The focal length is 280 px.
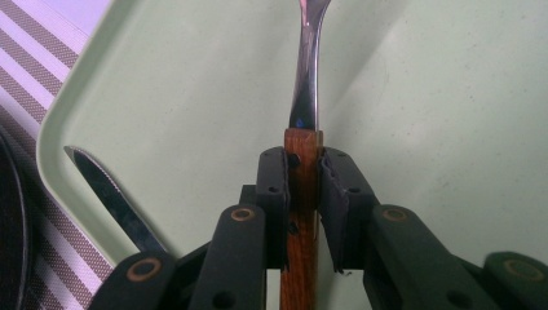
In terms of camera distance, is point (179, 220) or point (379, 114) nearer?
point (379, 114)

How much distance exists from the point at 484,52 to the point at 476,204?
0.211 feet

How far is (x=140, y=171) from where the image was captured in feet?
0.542

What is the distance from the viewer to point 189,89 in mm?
158

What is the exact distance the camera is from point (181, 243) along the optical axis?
0.154 meters

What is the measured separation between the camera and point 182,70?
6.31 inches

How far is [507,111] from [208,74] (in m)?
0.141

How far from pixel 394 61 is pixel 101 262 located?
0.660 ft

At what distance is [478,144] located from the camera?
11.6cm

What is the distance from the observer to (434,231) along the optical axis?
119 millimetres

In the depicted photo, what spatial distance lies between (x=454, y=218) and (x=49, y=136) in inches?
9.09

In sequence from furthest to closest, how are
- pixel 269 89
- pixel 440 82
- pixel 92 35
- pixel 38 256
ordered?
pixel 38 256, pixel 92 35, pixel 269 89, pixel 440 82

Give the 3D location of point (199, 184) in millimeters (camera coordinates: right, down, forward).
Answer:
(-41, 16, 153)

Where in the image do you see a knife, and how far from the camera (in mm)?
[114,199], 168 mm

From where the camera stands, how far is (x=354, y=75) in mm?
132

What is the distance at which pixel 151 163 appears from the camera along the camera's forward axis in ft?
0.535

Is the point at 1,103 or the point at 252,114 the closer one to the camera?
the point at 252,114

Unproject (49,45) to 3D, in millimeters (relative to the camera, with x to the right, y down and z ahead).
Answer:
(-160, -78, 198)
